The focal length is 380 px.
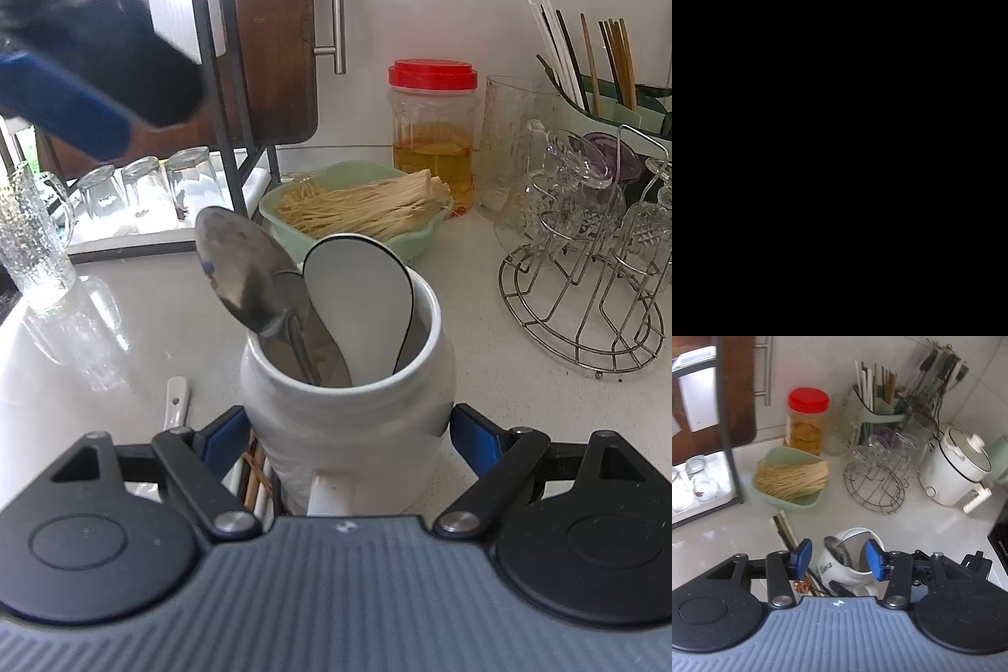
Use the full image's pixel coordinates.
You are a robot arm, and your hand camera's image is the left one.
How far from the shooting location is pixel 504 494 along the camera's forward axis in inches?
2.53

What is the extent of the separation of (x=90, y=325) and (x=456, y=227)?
39.0 centimetres

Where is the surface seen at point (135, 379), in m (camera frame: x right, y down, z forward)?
(-0.161, 0.036, 0.276)

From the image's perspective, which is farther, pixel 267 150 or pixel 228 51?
pixel 267 150

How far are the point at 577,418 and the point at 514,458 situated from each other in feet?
0.636

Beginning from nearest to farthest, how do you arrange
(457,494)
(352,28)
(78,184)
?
(457,494) < (352,28) < (78,184)

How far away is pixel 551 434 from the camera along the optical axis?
21.8 centimetres

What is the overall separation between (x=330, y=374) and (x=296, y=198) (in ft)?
0.800

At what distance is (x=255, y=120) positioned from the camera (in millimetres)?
353

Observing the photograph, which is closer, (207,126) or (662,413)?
(662,413)

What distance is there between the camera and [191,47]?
9.16 inches

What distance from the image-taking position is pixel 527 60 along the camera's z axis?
1.042 feet

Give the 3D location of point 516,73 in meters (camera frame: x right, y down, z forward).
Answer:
(0.212, -0.307, 0.335)

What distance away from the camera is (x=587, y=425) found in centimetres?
21.7

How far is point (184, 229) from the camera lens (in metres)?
0.377

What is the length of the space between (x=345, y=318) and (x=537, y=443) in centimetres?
7.8

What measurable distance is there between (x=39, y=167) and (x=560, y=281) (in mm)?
646

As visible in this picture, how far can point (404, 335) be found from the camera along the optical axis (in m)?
0.133

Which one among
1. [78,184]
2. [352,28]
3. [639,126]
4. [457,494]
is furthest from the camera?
[78,184]

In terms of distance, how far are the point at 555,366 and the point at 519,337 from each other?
0.123 ft

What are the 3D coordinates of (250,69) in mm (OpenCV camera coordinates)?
(-92, -275, 321)

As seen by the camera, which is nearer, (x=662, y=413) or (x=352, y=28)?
(x=662, y=413)

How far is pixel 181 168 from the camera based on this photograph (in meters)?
0.356
